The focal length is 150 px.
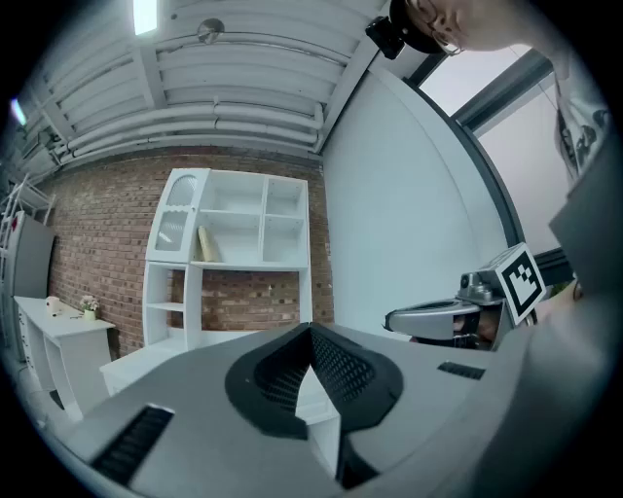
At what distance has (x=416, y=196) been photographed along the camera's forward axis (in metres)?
0.603

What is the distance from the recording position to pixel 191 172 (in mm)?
761

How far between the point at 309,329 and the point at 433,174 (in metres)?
0.791

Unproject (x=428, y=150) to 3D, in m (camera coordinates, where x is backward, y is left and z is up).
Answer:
(-0.507, -0.549, 0.469)

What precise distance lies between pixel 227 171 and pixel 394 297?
1305 millimetres

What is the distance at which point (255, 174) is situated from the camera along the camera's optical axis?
0.931 metres

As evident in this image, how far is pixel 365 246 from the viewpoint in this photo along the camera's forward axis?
3.061 feet

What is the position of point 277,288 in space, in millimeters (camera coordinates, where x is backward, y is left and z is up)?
(-1105, 270, -306)

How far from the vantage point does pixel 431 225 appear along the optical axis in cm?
53.7

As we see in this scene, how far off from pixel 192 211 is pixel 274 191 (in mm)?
617

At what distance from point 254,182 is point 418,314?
1.170 m

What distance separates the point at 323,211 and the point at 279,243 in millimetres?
590

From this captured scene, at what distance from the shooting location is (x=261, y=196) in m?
1.142

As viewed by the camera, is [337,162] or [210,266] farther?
[337,162]

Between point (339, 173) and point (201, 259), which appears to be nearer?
point (201, 259)

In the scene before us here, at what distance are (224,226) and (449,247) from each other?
1315 millimetres

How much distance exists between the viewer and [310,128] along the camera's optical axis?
1246 mm

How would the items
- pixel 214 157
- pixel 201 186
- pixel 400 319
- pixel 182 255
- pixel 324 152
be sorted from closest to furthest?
pixel 400 319 → pixel 182 255 → pixel 201 186 → pixel 214 157 → pixel 324 152

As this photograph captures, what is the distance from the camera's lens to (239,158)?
1.273 m

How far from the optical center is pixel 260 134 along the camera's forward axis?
1.211 metres

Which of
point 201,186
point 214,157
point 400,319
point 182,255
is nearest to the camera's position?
point 400,319

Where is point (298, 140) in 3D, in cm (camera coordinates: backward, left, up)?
(-133.1, 14.9, 114.4)

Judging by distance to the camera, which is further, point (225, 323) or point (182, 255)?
point (225, 323)
